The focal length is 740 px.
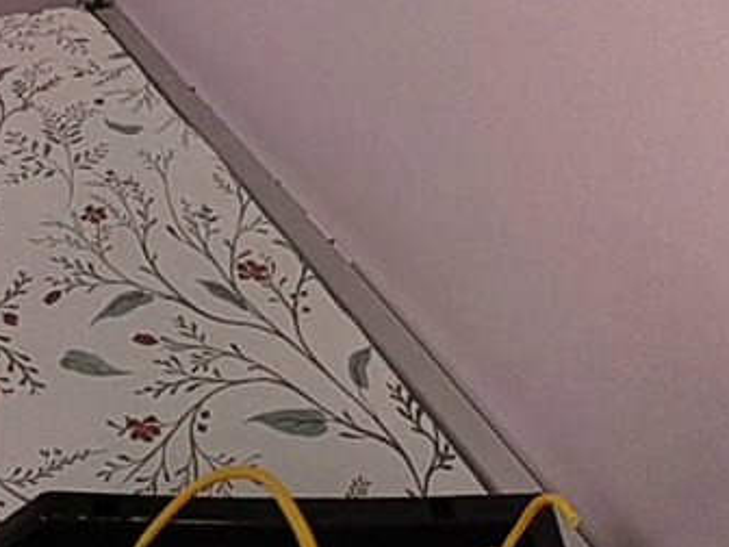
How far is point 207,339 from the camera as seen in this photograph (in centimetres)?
32.4

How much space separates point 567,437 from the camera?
308 millimetres

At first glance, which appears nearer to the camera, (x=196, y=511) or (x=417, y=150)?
(x=196, y=511)

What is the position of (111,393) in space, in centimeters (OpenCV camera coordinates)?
(-10.4, 4.9, 29.1)

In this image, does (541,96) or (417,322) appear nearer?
(541,96)

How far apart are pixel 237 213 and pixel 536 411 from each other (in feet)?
0.621

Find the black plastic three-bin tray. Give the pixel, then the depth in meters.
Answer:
[408, 506], 0.191 meters

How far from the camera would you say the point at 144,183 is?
40.2 cm

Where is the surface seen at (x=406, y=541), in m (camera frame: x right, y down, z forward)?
(0.012, 0.072, 0.191)

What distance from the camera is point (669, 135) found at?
23.6cm

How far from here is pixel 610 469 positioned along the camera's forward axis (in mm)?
290

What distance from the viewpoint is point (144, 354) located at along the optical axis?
1.016ft

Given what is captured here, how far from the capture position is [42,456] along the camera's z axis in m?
0.260

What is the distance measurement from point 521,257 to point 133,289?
0.178 m

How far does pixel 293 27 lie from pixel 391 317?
173 mm

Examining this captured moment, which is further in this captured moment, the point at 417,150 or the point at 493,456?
the point at 417,150

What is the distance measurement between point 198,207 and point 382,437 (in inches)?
6.69

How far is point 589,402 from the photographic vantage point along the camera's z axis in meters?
0.294
